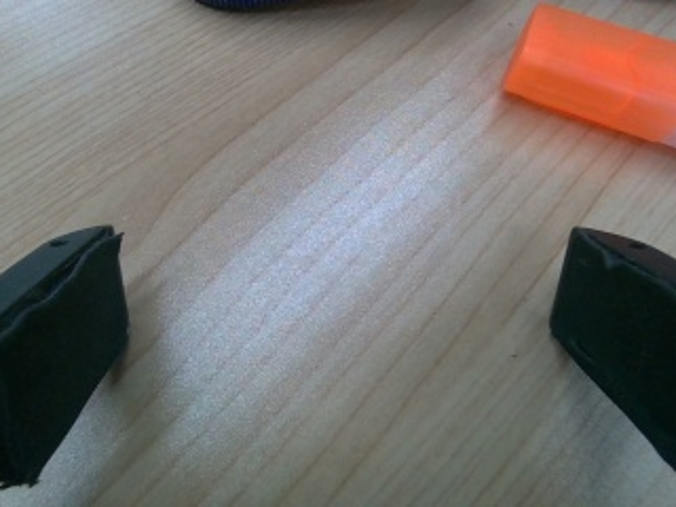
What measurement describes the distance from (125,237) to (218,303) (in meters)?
0.028

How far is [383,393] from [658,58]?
102mm

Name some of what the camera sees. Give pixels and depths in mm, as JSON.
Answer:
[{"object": "orange highlighter", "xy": [639, 87], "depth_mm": 110}]

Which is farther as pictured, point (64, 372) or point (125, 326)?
point (125, 326)

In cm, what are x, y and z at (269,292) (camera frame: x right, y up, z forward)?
(-1.5, -0.9, 10.0)

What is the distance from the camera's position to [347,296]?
101 mm

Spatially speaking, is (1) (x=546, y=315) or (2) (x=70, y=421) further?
(1) (x=546, y=315)

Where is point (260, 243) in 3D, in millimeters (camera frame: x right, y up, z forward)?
(-18, 2, 105)

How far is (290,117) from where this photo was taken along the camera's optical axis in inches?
4.70

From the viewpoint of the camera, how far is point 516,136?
0.397ft

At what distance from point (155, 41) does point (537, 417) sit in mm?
135

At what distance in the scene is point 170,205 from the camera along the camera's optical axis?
10.7 centimetres

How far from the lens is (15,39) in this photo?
125 mm

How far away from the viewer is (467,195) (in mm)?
113

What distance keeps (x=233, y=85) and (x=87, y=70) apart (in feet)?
0.134

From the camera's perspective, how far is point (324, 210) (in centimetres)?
10.9

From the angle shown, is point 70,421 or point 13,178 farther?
point 13,178

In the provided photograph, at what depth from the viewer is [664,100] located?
11.0 centimetres
